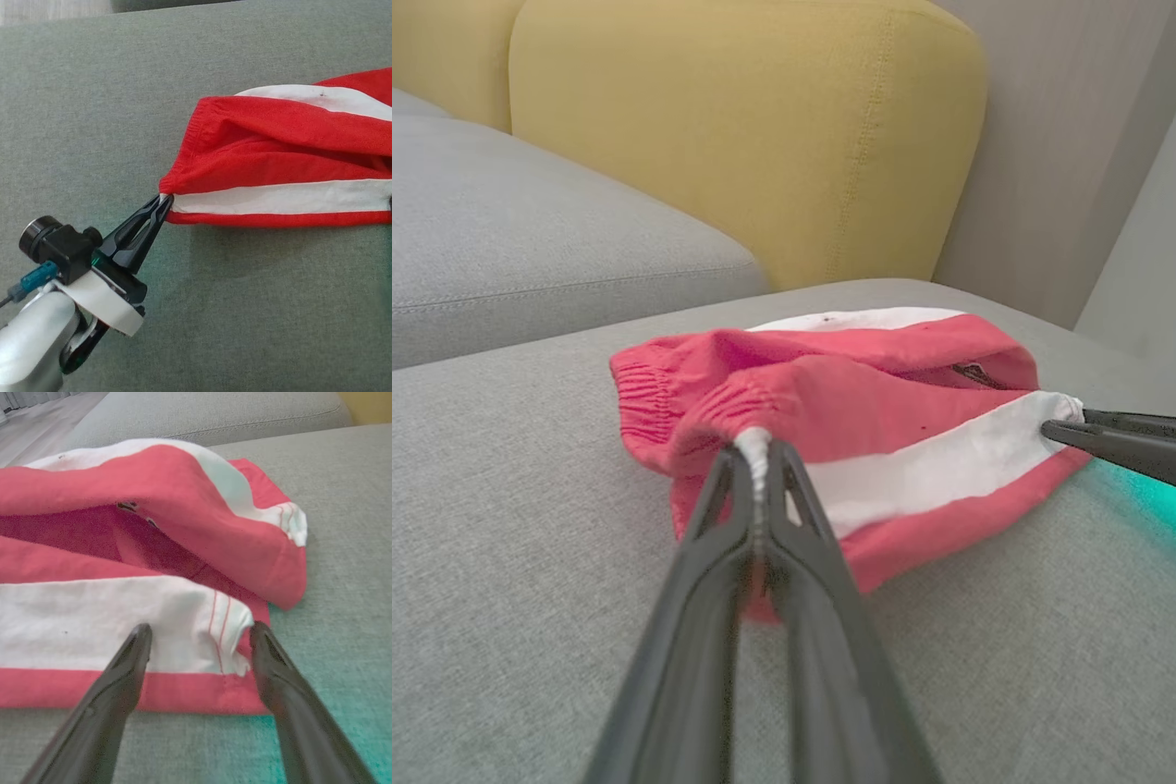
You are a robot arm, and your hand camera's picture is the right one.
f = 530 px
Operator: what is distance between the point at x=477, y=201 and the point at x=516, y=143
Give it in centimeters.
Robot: about 59.4 cm
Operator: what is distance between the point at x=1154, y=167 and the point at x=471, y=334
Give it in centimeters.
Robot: about 111.8 cm
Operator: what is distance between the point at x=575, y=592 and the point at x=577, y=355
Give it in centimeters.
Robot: about 19.7 cm
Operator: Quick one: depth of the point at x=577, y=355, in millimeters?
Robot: about 335 mm
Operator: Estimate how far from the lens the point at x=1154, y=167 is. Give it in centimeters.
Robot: about 96.7 cm
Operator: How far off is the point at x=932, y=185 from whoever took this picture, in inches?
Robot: about 32.2 in
